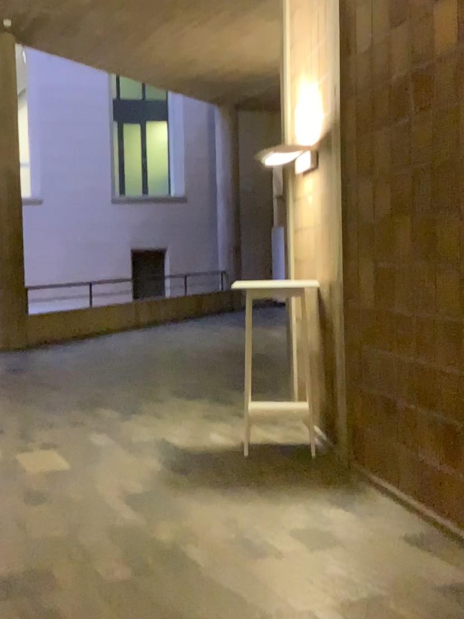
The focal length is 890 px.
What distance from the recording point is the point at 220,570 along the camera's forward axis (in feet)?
12.8

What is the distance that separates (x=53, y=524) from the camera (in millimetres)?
4510

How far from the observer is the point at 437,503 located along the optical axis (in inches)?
180

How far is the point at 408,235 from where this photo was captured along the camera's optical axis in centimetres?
481

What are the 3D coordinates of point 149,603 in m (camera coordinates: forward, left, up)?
(3.55, 0.33, -1.16)

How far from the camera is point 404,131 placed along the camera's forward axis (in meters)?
4.77

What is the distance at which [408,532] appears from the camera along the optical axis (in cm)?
442

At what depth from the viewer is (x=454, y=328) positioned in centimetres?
433

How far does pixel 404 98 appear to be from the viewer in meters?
4.74

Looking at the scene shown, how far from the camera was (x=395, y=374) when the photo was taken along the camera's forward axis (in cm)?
504

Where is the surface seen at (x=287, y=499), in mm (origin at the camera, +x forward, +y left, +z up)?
(4956, -298, -1038)
